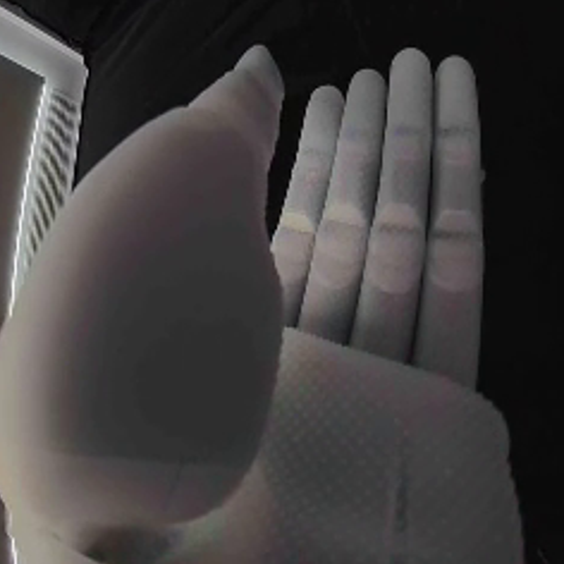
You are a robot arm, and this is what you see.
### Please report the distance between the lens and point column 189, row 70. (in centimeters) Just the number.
81.4

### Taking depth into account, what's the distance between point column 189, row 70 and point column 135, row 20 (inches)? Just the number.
22.6

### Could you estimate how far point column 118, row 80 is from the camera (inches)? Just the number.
42.8

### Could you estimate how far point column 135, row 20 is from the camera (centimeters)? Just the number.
105.8

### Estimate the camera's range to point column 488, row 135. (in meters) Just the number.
0.411

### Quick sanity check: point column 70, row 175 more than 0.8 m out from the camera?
yes

